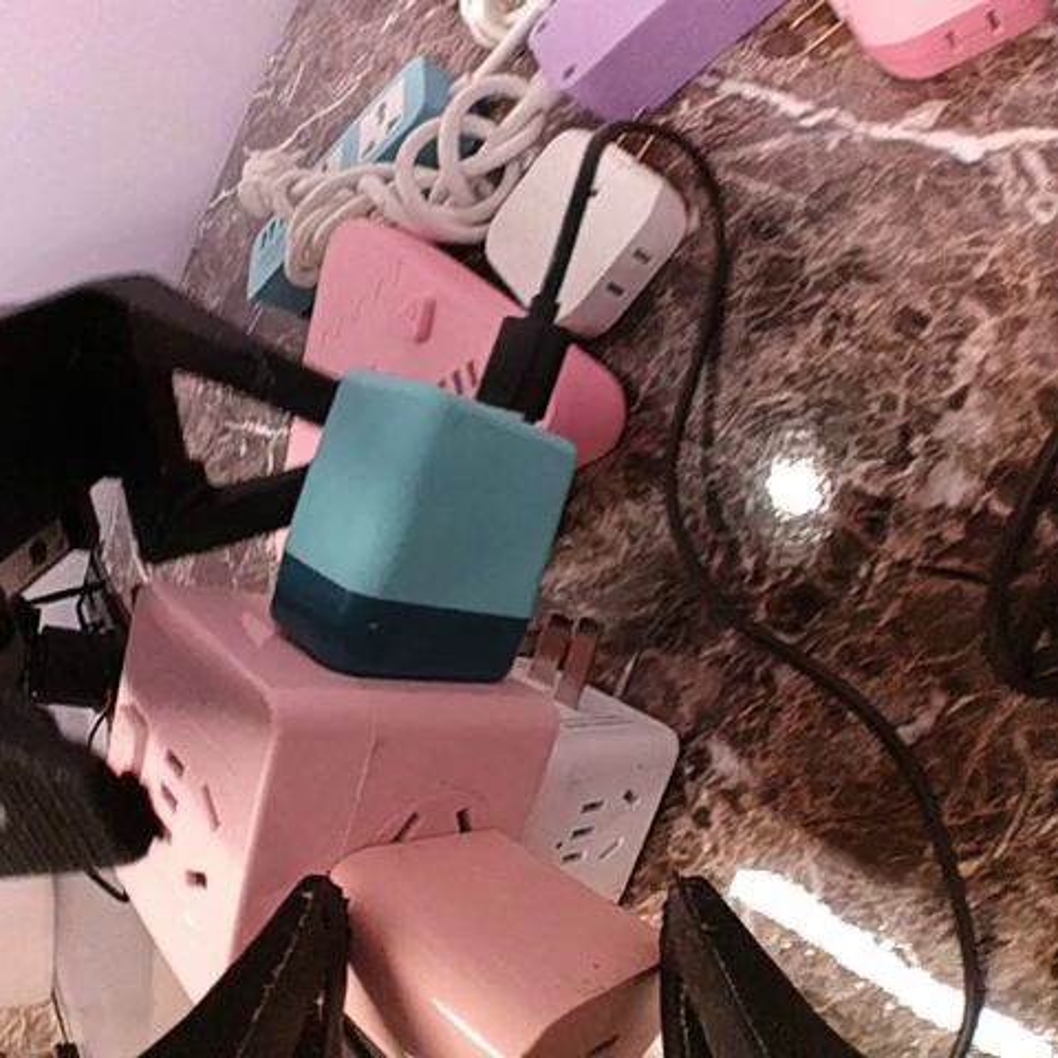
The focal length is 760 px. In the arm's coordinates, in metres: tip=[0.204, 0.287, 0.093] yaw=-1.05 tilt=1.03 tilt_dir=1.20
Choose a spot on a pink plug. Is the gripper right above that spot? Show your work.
Pink plug: at (525, 959)
Going straight down, the gripper lands at: (507, 914)
Offset right in the image ≈ 0.007 m
Offset up in the image ≈ -0.004 m
Image right, in the arm's axes = (cos(yaw), sin(yaw)) = (cos(-1.05), sin(-1.05)) = (0.498, -0.867)
Image up, in the arm's axes = (-sin(yaw), cos(yaw)) = (0.867, 0.498)
Move = offset right × image right + offset up × image up = 0.007 × (0.498, -0.867) + (-0.004) × (0.867, 0.498) = (0.000, -0.008) m
Target = tip + move = (0.204, 0.287) + (0.000, -0.008) = (0.204, 0.279) m
Distance to move = √(0.000² + (-0.008)²) = 0.008 m
Lined up (within 0.02 m)? 0.008 < 0.02, so yes
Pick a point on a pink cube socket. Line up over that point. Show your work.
Pink cube socket: at (316, 739)
Going straight down, the gripper lands at: (507, 914)
Offset right in the image ≈ -0.014 m
Offset up in the image ≈ 0.024 m
Image right, in the arm's axes = (cos(yaw), sin(yaw)) = (cos(-1.05), sin(-1.05)) = (0.498, -0.867)
Image up, in the arm's axes = (-sin(yaw), cos(yaw)) = (0.867, 0.498)
Move = offset right × image right + offset up × image up = -0.014 × (0.498, -0.867) + 0.024 × (0.867, 0.498) = (0.014, 0.024) m
Target = tip + move = (0.204, 0.287) + (0.014, 0.024) = (0.218, 0.311) m
Distance to move = √(0.014² + 0.024²) = 0.028 m
Already lined up (within 0.02 m)? 0.028 ≥ 0.02, so no
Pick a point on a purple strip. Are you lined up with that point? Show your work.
Purple strip: at (668, 34)
Going straight down, the gripper lands at: (507, 914)
Offset right in the image ≈ 0.007 m
Offset up in the image ≈ 0.224 m
Image right, in the arm's axes = (cos(yaw), sin(yaw)) = (cos(-1.05), sin(-1.05)) = (0.498, -0.867)
Image up, in the arm's axes = (-sin(yaw), cos(yaw)) = (0.867, 0.498)
Move = offset right × image right + offset up × image up = 0.007 × (0.498, -0.867) + 0.224 × (0.867, 0.498) = (0.198, 0.105) m
Target = tip + move = (0.204, 0.287) + (0.198, 0.105) = (0.402, 0.392) m
Distance to move = √(0.198² + 0.105²) = 0.224 m
Lined up (within 0.02 m)? 0.224 ≥ 0.02, so no
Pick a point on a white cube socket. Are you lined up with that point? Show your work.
White cube socket: at (596, 805)
Going straight down, the gripper lands at: (507, 914)
Offset right in the image ≈ -0.028 m, after correcting for the viewing angle (in raw pixels, the point is right of the landing spot)
Offset up in the image ≈ 0.011 m
Image right, in the arm's axes = (cos(yaw), sin(yaw)) = (cos(-1.05), sin(-1.05)) = (0.498, -0.867)
Image up, in the arm's axes = (-sin(yaw), cos(yaw)) = (0.867, 0.498)
Move = offset right × image right + offset up × image up = -0.028 × (0.498, -0.867) + 0.011 × (0.867, 0.498) = (-0.004, 0.030) m
Target = tip + move = (0.204, 0.287) + (-0.004, 0.030) = (0.200, 0.317) m
Distance to move = √((-0.004)² + 0.030²) = 0.030 m
Lined up (within 0.02 m)? 0.030 ≥ 0.02, so no
